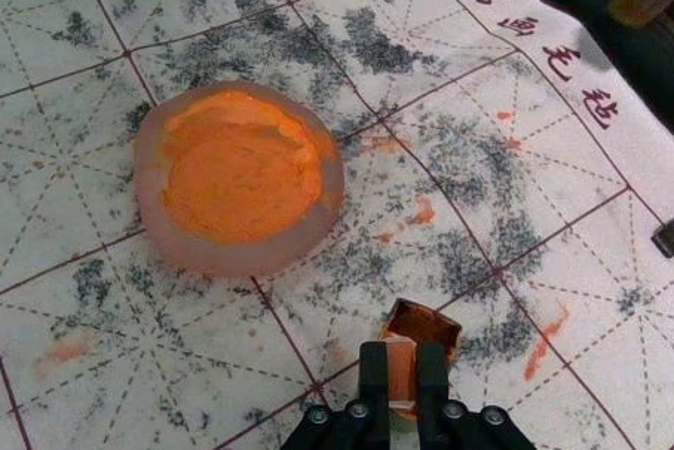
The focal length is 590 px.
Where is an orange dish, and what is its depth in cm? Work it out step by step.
Position in the image: (239, 177)
Endpoints: (135, 183), (341, 174)
Span in pixels = √((341 - 135)² + (183 - 174)²) = 206 px
True span ≈ 9.2 cm
Distance from the camera = focal length × true span / span in pixels = 590 × 9.2 / 206 = 26.3 cm
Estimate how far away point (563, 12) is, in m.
0.371
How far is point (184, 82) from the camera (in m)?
0.307
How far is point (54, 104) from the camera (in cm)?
28.7
